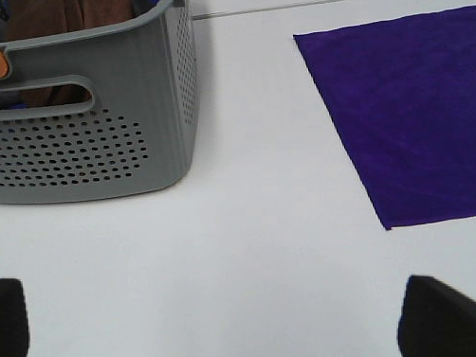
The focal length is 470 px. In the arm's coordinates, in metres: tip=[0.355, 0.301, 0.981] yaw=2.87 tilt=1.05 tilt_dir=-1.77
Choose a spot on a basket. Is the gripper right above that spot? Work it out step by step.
Basket: at (75, 133)
Where the gripper would land: below the picture
Offset right in the picture ≈ -0.134 m
Offset up in the picture ≈ 0.235 m
Picture right, in the arm's axes = (cos(yaw), sin(yaw)) = (cos(2.87), sin(2.87)) = (-0.963, 0.268)
Picture up, in the arm's axes = (-sin(yaw), cos(yaw)) = (-0.268, -0.963)
Move = offset right * picture right + offset up * picture up = -0.134 * (-0.963, 0.268) + 0.235 * (-0.268, -0.963) = (0.066, -0.262) m
Goal = tip + move = (0.355, 0.301) + (0.066, -0.262) = (0.421, 0.039) m
Length of the move = sqrt(0.066^2 + (-0.262)^2) = 0.270 m
Lined up (within 0.02 m)? 0.270 >= 0.02, so no
